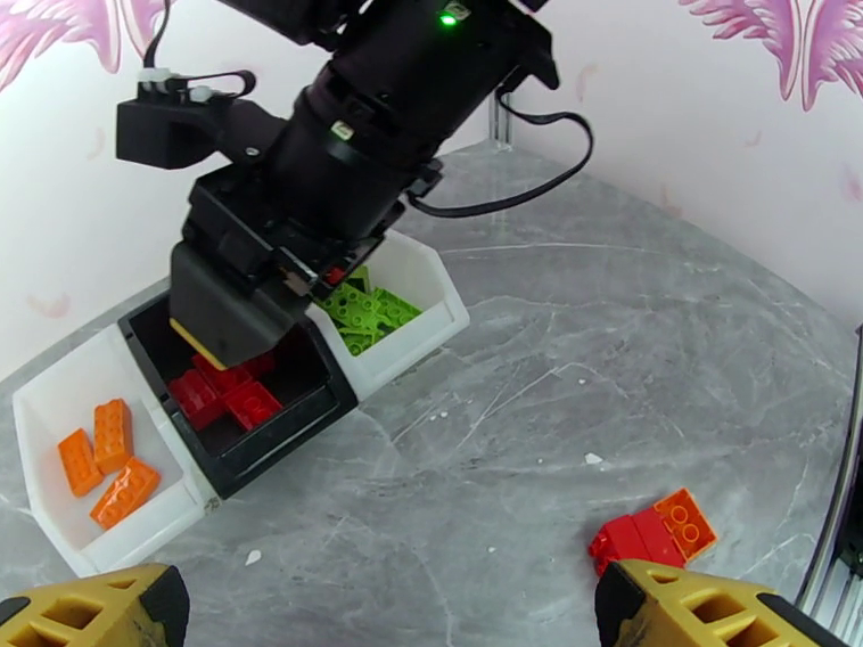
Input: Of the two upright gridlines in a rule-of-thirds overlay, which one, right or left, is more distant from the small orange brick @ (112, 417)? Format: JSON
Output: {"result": "right"}
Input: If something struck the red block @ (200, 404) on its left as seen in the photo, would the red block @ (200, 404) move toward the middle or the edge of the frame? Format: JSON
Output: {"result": "the middle"}
